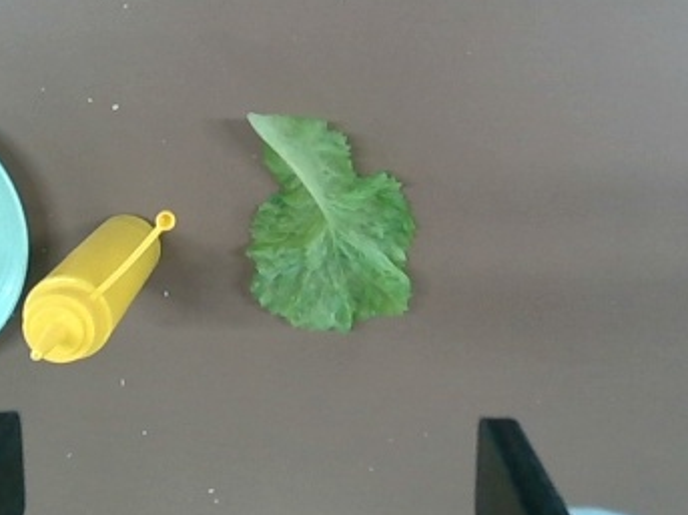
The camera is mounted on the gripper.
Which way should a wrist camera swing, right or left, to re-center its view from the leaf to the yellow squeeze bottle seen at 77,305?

left

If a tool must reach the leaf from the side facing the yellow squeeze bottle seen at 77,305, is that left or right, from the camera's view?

left

